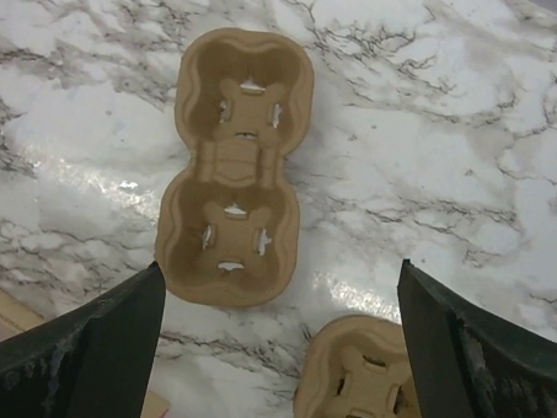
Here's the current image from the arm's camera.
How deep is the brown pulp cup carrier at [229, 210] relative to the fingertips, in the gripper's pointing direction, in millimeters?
183 mm ahead.
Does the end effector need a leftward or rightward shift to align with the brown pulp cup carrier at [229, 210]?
The brown pulp cup carrier at [229, 210]? left.
